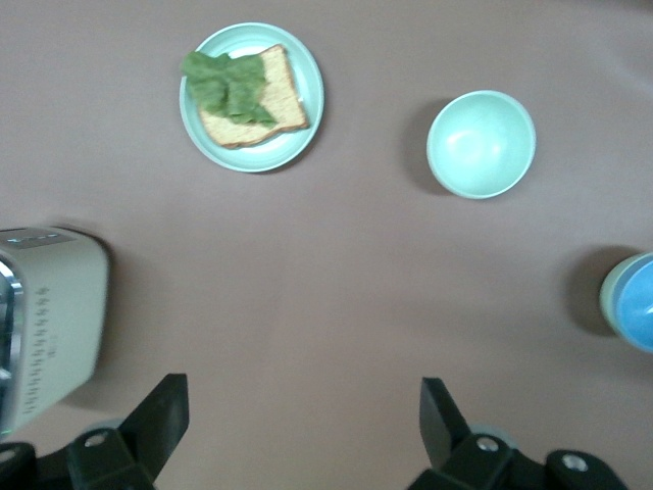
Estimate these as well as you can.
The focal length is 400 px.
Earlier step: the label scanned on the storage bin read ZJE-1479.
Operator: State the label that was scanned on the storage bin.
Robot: ZJE-1479
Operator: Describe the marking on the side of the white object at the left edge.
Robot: It has a column of small dark printed lettering.
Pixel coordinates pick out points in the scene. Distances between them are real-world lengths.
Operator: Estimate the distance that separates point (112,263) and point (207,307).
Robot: 6.5 inches
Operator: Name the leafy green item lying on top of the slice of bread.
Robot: It is a piece of lettuce or a similar leafy green.
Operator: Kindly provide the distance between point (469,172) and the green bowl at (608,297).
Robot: 9.8 inches
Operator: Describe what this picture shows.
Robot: A robot gripper's black fingers reach over a greyish tabletop holding a plate of bread with a green leaf, a pale green bowl, a partly visible blue and pale green item at the right edge, and a white appliance at the left edge.
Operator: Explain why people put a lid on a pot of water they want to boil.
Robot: A lid traps heat and steam, so the water boils faster.
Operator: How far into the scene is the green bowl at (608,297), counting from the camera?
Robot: 20.6 inches
